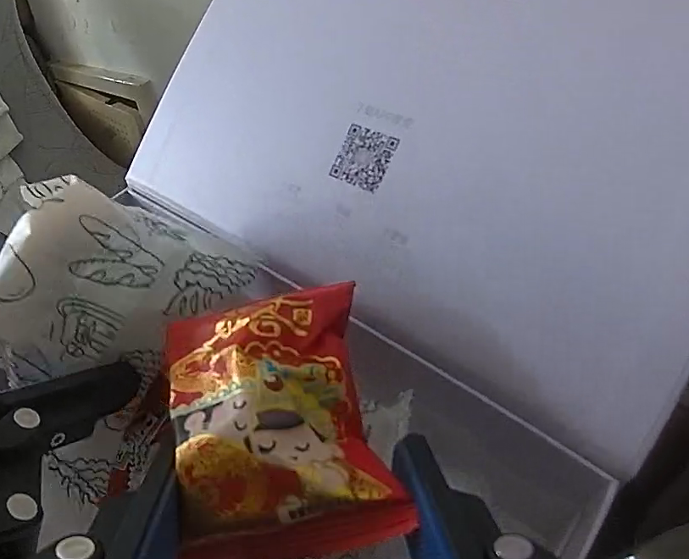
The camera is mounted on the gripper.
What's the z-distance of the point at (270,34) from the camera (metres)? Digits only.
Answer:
0.186
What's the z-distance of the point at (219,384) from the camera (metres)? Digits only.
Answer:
0.109
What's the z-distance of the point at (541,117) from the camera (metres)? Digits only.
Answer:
0.133
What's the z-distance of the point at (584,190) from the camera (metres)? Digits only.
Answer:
0.126
